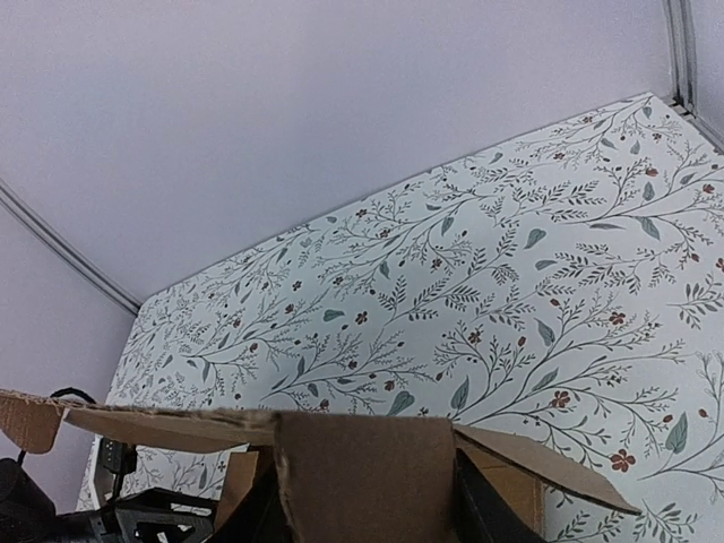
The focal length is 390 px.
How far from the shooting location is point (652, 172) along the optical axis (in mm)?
355

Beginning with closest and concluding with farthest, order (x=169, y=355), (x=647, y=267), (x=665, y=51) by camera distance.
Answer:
(x=647, y=267) → (x=665, y=51) → (x=169, y=355)

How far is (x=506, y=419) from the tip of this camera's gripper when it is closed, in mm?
245

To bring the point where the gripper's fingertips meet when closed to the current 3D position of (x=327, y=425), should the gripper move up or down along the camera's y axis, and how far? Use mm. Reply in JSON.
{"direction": "up", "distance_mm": 25}

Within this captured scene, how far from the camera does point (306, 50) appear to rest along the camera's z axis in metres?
0.440

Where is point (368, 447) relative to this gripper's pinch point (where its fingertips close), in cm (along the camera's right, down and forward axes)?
(0.0, -1.9, -2.5)

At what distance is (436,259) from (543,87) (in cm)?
29.1

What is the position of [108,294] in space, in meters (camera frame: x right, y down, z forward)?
(-0.616, 0.061, 0.790)

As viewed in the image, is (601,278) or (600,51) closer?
(601,278)

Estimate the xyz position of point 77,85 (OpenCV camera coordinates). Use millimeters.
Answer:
(-455, -293, 448)

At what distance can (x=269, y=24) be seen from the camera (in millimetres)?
412

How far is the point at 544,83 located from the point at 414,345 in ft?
1.290

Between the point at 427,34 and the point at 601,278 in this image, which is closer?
the point at 601,278

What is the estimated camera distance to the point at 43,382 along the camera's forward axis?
571 millimetres

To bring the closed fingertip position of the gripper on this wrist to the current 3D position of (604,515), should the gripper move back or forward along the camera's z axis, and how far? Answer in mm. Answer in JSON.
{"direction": "forward", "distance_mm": 110}

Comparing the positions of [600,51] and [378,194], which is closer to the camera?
[600,51]

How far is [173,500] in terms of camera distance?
296mm

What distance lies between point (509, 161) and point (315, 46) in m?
0.301

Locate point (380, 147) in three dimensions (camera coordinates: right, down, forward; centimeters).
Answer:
(2.5, -17.8, 54.6)

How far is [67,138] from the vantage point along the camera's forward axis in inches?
20.30

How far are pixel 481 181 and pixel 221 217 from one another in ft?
1.442

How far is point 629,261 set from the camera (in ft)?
1.033

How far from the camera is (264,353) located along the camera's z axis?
497 millimetres

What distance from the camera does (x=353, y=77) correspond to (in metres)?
0.467

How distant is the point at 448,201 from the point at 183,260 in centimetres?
54.0

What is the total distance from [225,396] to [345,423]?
47.8 centimetres

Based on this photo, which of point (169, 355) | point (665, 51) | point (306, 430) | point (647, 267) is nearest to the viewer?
point (306, 430)
